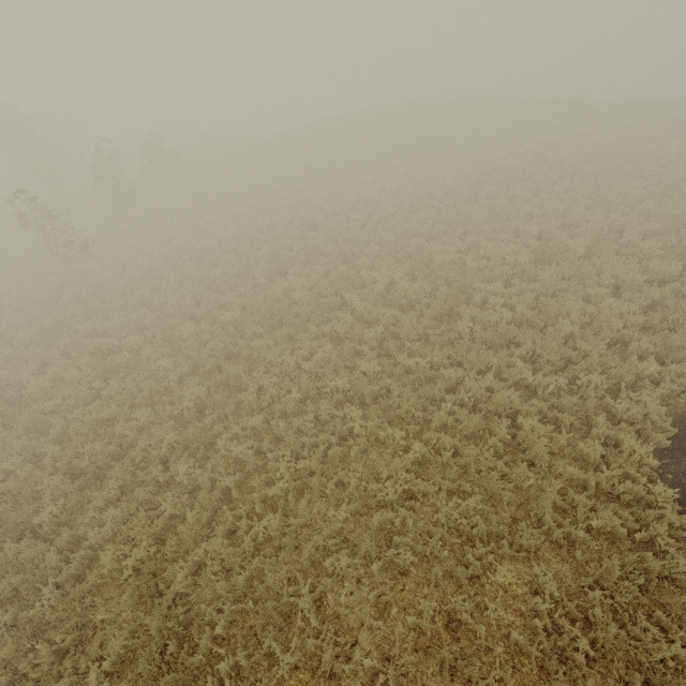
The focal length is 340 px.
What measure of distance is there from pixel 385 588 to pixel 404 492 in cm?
159

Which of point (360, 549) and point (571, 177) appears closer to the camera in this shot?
point (360, 549)

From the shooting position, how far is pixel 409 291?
10523 mm

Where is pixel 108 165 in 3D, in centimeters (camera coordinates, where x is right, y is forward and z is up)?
(-1382, 2023, 1046)

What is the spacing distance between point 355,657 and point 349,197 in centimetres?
1654

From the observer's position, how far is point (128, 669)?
5.23m

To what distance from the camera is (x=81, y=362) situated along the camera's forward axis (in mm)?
10750

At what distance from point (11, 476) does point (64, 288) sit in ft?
31.2

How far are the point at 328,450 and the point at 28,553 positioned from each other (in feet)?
19.0

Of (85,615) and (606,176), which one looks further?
(606,176)

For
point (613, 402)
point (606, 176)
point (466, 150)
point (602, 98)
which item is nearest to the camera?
point (613, 402)

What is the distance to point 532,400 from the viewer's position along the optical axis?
7.21 m

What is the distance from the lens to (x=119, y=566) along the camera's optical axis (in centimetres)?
617

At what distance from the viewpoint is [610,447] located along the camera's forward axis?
6547mm

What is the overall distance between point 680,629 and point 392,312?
784 cm

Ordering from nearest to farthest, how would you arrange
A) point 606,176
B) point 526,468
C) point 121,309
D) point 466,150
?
point 526,468, point 121,309, point 606,176, point 466,150

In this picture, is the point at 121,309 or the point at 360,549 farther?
the point at 121,309

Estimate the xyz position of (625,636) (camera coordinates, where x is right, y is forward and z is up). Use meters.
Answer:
(3.52, 4.28, -3.66)

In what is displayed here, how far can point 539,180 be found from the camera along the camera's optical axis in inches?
602

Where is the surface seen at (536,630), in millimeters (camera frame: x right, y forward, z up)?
(2723, 4828, -4051)

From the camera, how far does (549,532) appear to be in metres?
5.69
